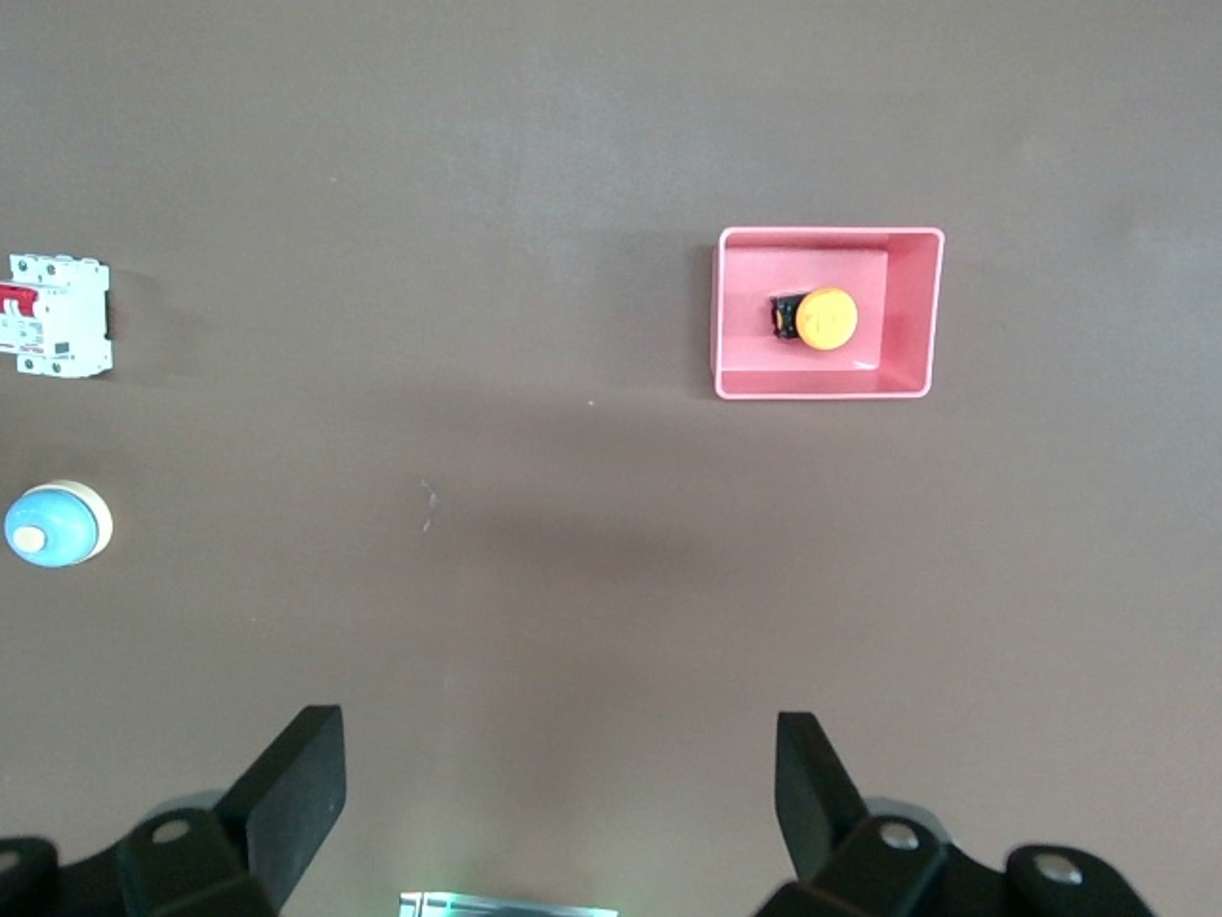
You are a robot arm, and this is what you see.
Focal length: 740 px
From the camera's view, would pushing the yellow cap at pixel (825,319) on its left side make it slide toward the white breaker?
No.

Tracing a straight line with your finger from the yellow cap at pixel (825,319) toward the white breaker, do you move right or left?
Left.

